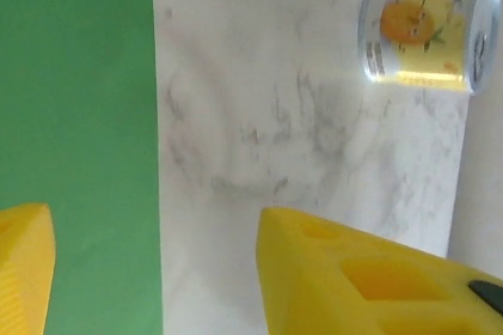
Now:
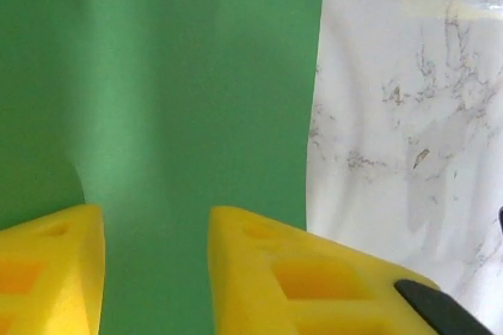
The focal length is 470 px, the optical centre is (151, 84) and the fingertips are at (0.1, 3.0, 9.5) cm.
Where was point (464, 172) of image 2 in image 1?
[324, 201]
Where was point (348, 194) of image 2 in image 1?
[212, 210]
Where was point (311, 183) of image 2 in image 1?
[179, 200]
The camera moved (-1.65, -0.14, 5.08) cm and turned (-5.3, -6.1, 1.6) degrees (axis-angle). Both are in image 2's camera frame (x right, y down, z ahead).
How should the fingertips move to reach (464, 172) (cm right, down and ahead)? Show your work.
In image 1: (324, 201)
Lens distortion: small
With the camera's turn undone = (324, 201) rotated by (5.3, 6.1, -1.6) degrees = (382, 154)
Disparity in x = 382 - 464 = -82 px
Pixels from centre = 382 - 151 = 231 px
Depth = (focal length · move right - pixels from centre · move ahead) / disparity = (470 · (-1.65) - 231 · 5.08) / (-82) = (-775.5 - 1173.48) / (-82) = -1948.98 / (-82) = 23.8 cm
Right of the camera ≈ 16.1 cm
Down from the camera ≈ 4.6 cm
From the fingertips = (right, down, depth) - fingertips = (16.1, 4.6, 23.8) - (0.1, 3.0, 9.5) = (16.0, 1.6, 14.3) cm
Would closing now pinch that exact spot? no
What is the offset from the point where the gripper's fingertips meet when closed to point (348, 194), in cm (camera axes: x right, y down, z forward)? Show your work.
In image 1: (212, 210)
Lens distortion: small
With the camera's turn undone = (212, 210) rotated by (5.3, 6.1, -1.6) degrees = (265, 164)
Disparity in x = 265 - 348 = -83 px
Pixels from centre = 265 - 151 = 114 px
Depth = (focal length · move right - pixels from centre · move ahead) / disparity = (470 · (-1.65) - 114 · 5.08) / (-83) = (-775.5 - 579.12) / (-83) = -1354.62 / (-83) = 16.3 cm
Right of the camera = (x - centre x) · depth / focal length = (348 - 151) · 16.3 / 470 = 6.8 cm
Down from the camera = (y - centre y) · depth / focal length = (194 - 84) · 16.3 / 470 = 3.8 cm
From the fingertips = (right, down, depth) - fingertips = (6.8, 3.8, 16.3) - (0.1, 3.0, 9.5) = (6.7, 0.8, 6.8) cm
Would closing now pinch that exact spot? no
